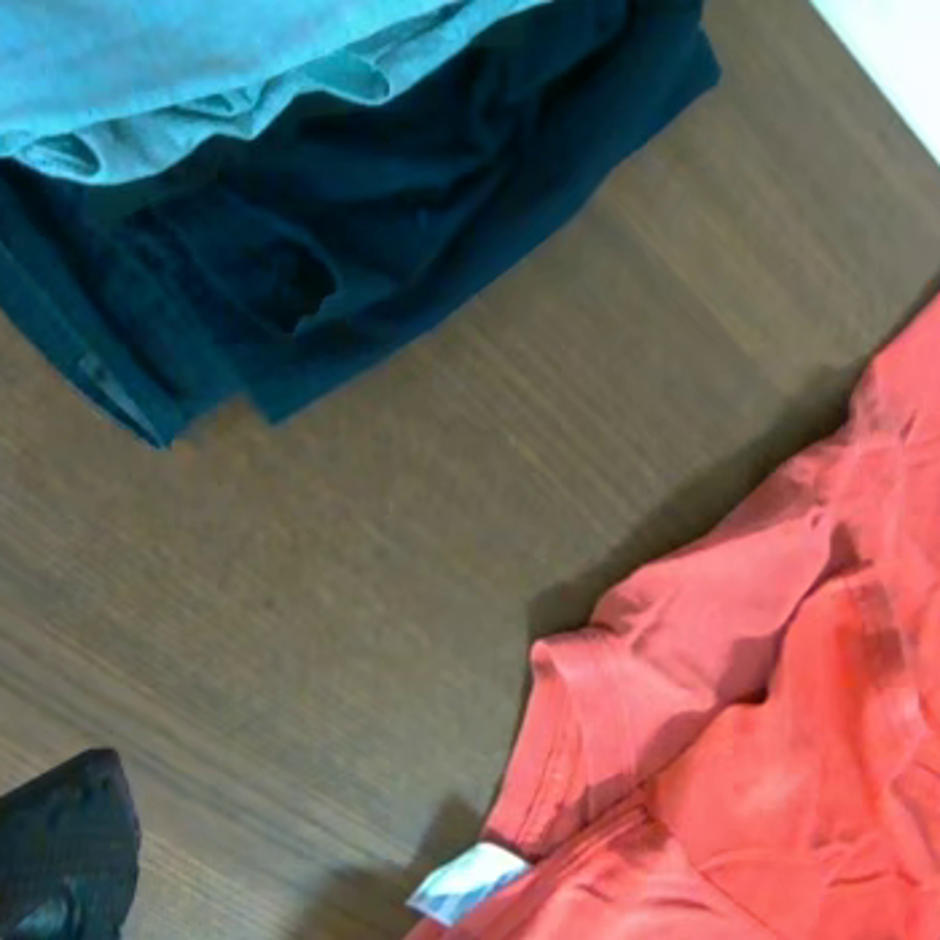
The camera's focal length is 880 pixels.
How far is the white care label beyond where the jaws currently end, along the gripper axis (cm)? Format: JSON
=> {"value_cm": 15.4}
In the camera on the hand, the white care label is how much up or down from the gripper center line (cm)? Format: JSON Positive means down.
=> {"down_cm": 19.6}
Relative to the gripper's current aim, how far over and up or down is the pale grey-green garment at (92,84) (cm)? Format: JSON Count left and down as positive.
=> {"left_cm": 11.8, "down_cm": -6.7}
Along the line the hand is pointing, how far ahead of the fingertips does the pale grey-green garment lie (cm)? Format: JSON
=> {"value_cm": 16.9}
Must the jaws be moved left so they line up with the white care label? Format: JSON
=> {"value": true}
